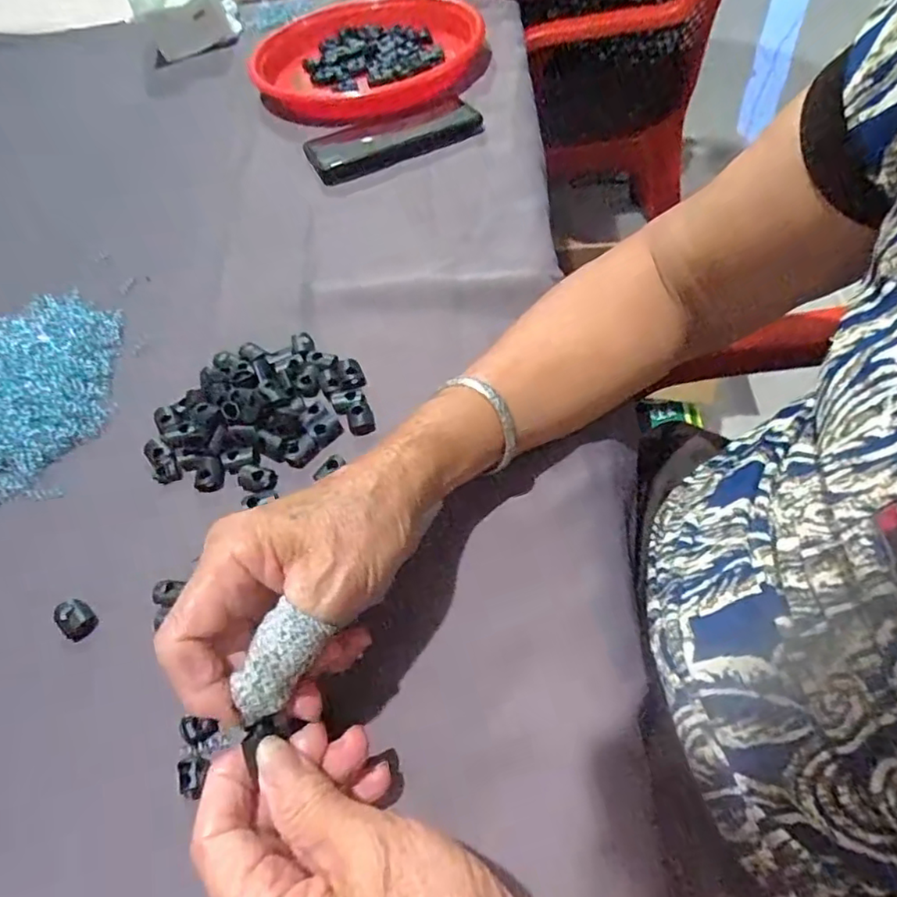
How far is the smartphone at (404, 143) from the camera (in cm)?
56.4
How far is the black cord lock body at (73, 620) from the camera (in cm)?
32.1
